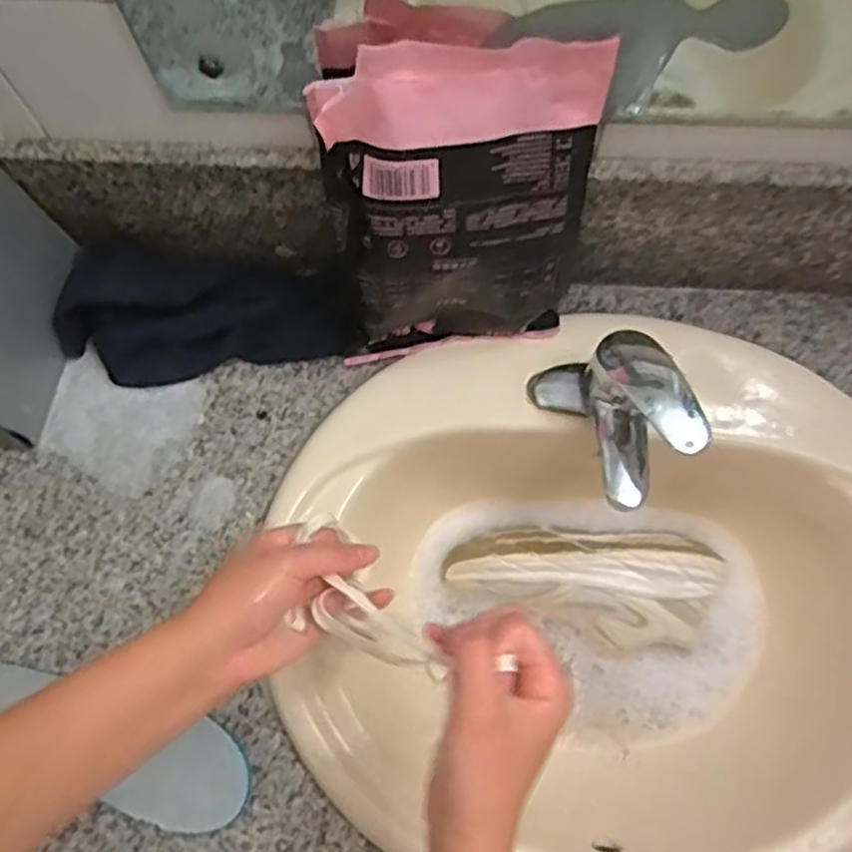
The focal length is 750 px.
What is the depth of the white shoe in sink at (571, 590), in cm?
65.8
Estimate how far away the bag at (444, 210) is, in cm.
53.9
